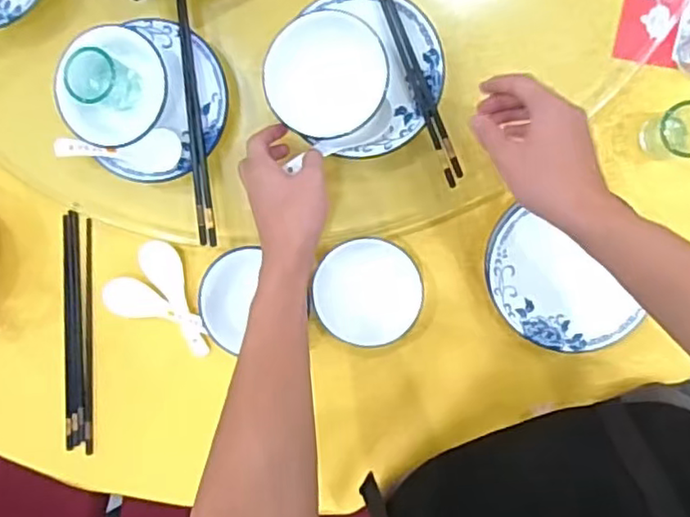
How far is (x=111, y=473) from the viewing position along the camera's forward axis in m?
0.748

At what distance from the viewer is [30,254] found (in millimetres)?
731

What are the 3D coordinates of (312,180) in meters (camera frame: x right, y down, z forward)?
(-0.029, -0.069, 0.573)

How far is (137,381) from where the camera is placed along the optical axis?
0.758m

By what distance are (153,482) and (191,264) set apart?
26.9 cm

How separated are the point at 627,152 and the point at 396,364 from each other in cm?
32.5

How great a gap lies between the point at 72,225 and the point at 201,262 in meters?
0.159

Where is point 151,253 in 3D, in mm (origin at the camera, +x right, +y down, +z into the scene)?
(-212, -6, 703)

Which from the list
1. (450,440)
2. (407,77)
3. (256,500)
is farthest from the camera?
(450,440)

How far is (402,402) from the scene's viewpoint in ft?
2.315

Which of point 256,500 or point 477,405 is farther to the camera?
point 477,405

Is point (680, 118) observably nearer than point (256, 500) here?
No

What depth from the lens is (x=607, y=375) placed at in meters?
0.684

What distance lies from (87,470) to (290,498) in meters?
0.421

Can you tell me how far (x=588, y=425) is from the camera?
1.931ft

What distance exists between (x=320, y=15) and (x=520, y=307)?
0.348 meters

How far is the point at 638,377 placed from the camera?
2.229 ft

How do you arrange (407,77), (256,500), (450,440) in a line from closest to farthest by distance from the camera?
(256,500) → (407,77) → (450,440)

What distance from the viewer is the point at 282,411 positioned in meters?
0.459

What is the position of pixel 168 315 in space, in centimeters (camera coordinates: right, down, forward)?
(-19.4, 6.2, 70.3)

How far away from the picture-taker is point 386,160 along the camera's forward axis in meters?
0.673

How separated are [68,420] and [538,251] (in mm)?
553
